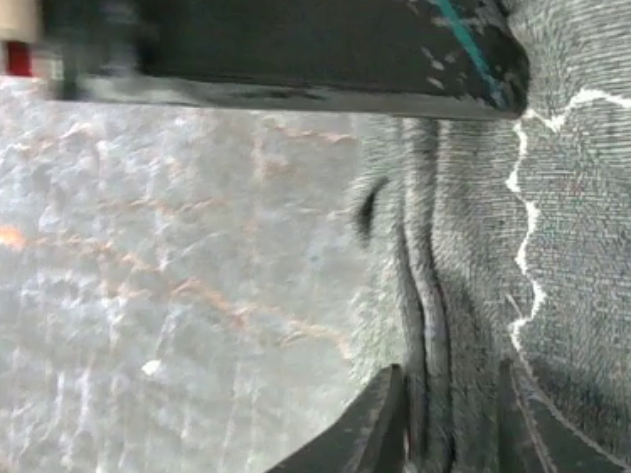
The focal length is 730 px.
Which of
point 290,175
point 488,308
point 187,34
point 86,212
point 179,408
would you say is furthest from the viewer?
point 86,212

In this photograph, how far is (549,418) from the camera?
10.5 centimetres

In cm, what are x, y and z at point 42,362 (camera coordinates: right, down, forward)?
(-9.2, 4.5, 27.2)

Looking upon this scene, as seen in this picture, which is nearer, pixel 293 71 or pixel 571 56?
pixel 293 71

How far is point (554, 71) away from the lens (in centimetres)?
14.3

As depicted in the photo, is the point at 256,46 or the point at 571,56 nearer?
the point at 256,46

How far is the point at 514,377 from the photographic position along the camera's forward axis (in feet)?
0.421

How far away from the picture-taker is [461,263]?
6.28 inches

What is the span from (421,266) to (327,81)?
58 mm

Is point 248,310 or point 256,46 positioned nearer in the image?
point 256,46

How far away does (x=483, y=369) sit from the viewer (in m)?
0.154

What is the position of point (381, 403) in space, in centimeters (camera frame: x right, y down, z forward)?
(1.1, 2.7, 11.8)

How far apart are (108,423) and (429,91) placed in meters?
0.169

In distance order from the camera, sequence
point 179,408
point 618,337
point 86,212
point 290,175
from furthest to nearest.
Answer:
point 86,212
point 179,408
point 290,175
point 618,337

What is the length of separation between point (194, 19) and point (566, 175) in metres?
0.077

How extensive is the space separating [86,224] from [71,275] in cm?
1.8

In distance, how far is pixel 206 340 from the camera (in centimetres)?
22.3

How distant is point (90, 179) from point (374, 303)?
4.86 inches

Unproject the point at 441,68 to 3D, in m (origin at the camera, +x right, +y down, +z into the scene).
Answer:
(0.023, -0.031, 0.133)

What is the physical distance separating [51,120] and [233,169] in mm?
89

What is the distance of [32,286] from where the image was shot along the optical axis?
0.278 m

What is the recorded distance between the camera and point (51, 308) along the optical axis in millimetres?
271

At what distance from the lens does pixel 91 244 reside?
25.9 cm
